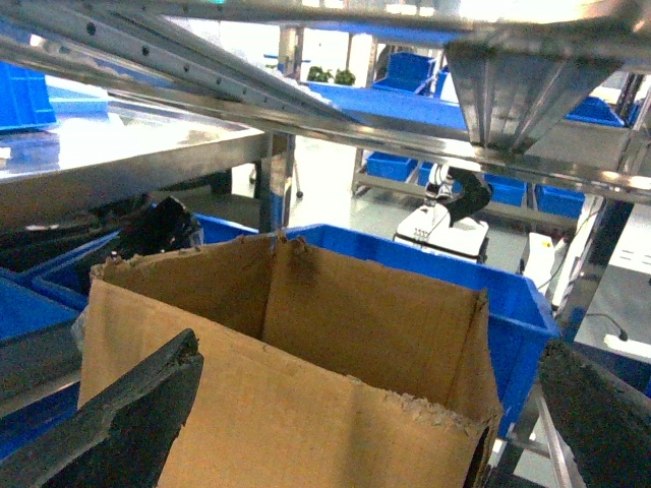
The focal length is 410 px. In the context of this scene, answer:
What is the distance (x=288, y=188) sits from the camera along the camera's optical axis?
0.924 meters

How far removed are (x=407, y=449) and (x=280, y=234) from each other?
1.228 feet

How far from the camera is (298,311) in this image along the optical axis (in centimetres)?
56.9

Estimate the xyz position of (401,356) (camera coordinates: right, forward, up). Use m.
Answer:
(0.090, 0.524, -0.132)

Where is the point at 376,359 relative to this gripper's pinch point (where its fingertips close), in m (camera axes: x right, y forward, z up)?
(0.051, 0.434, -0.116)

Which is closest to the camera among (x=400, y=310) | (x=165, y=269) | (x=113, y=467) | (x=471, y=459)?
(x=113, y=467)

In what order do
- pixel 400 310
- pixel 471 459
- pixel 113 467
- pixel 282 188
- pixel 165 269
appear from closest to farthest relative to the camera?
pixel 113 467 → pixel 471 459 → pixel 165 269 → pixel 400 310 → pixel 282 188

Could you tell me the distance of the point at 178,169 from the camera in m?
0.741

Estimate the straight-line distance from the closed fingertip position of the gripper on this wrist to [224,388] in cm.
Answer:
21.0

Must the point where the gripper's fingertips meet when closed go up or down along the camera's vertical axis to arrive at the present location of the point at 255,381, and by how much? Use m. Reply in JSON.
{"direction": "down", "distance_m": 0.063}

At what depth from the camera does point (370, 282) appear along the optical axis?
527 millimetres

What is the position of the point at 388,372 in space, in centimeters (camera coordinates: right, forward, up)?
(7.5, 53.2, -15.6)

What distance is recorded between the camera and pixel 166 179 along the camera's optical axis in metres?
0.723

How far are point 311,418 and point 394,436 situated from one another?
2.12 inches

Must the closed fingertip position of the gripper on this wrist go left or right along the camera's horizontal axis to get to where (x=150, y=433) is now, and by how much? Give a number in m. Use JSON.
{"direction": "left", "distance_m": 0.041}

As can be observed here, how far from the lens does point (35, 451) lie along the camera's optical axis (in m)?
0.063

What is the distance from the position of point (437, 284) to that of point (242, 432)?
30.0 cm

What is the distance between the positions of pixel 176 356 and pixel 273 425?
21.1 centimetres

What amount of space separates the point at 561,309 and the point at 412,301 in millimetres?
417

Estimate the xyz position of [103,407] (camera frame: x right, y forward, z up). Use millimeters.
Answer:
(-40, 72, -27)

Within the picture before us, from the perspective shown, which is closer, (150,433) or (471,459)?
(150,433)

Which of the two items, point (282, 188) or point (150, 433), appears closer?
point (150, 433)

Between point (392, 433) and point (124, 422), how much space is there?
212mm

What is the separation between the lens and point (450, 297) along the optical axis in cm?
49.2

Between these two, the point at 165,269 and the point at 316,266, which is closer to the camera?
the point at 165,269

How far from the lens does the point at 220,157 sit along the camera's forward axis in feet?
2.682

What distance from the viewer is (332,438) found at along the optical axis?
26.5 cm
